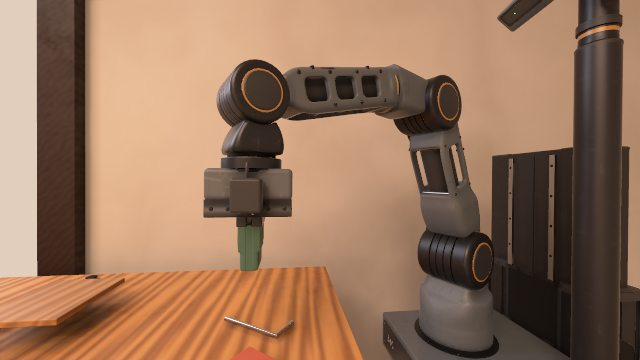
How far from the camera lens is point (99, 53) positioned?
0.81 m

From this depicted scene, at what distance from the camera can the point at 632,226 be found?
41.15 inches

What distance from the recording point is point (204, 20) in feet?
2.78

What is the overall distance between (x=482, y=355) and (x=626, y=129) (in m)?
1.19

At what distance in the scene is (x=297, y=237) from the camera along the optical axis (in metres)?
0.89

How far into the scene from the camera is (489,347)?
0.50 metres

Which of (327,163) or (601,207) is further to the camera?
(327,163)

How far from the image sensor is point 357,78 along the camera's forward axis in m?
0.36

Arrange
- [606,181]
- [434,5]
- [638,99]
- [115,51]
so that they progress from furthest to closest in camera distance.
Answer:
[638,99]
[434,5]
[115,51]
[606,181]

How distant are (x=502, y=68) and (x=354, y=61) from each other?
22.03 inches

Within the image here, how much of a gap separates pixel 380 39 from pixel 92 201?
3.521ft

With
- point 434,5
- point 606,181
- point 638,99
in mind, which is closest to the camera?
point 606,181

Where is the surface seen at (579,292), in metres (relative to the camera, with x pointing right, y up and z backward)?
(0.399, -0.173, -0.405)

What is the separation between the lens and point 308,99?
322 mm

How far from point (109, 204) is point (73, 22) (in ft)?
1.77

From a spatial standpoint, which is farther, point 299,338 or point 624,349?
point 624,349

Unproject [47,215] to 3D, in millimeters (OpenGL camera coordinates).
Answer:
(-788, -103, -762)

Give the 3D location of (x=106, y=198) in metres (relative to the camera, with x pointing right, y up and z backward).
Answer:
(-0.662, -0.057, -0.817)

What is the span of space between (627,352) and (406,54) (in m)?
0.91

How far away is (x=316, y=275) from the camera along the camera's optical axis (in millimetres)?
680

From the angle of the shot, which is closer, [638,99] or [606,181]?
[606,181]

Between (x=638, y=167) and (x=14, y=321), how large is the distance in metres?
1.84

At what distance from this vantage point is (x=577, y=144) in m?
0.41
